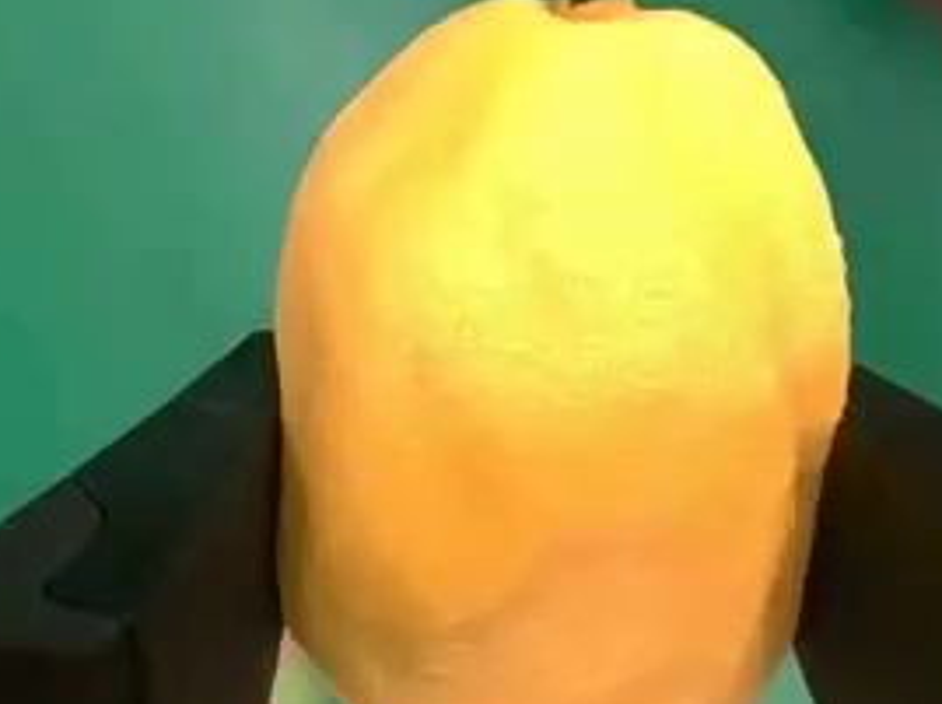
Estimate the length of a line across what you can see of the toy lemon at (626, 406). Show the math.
Physical size ~ 4.4 cm
Edge pixels: (281, 406), (845, 406)
Size in pixels = 845 - 281 = 564 px
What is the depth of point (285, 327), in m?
0.09
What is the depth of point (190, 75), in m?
0.22
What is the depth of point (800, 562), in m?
0.09
